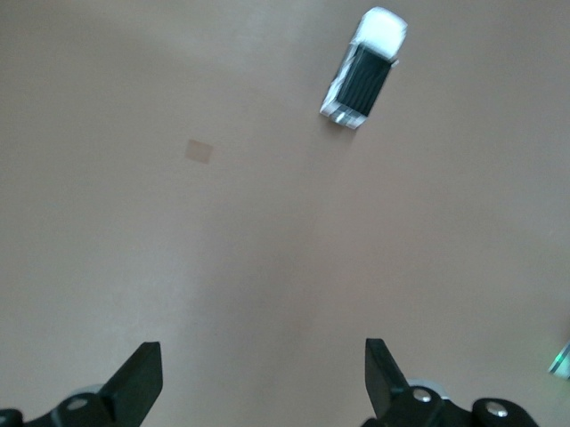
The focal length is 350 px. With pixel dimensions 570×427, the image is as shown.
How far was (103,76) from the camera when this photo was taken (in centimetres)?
39.7

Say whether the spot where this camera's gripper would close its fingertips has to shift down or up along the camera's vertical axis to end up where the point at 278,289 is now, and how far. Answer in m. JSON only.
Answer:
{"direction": "down", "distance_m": 0.037}

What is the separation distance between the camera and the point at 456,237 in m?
0.484

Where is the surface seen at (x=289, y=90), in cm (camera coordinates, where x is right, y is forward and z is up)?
(0.2, 41.9, 15.5)

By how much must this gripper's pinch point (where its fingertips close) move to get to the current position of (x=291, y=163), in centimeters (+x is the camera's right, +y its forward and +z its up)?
(1.5, 27.5, 13.1)

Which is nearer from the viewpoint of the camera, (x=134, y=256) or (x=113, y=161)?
(x=113, y=161)

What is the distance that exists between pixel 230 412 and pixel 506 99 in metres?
0.585

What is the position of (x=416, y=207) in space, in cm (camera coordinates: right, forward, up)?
(17.5, 46.8, 1.3)

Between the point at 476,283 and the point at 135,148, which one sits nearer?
the point at 135,148

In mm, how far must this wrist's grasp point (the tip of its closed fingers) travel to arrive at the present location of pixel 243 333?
343

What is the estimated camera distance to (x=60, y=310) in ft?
1.493

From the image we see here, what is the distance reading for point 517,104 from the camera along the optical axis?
1.471 ft

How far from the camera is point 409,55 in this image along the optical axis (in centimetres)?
42.2

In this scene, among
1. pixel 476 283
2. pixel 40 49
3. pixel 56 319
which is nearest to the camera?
pixel 40 49

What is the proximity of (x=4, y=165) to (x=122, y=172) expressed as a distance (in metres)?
0.136

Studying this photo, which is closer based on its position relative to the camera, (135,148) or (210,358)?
(135,148)

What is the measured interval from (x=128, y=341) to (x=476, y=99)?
0.567 metres

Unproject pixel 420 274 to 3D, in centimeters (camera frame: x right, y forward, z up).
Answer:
(19.0, 49.2, -8.2)

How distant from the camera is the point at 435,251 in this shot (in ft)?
1.593

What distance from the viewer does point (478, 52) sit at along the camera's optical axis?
42.9 cm

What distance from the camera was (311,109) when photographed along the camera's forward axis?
0.427 meters

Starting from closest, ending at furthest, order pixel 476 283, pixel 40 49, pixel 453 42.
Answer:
pixel 40 49 < pixel 453 42 < pixel 476 283

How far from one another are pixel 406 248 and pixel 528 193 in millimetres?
188

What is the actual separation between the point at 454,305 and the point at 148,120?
19.38 inches

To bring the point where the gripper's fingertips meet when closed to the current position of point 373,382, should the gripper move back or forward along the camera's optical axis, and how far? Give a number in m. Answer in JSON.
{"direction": "back", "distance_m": 0.030}

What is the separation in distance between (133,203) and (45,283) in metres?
0.159

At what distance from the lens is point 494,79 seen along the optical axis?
0.438 meters
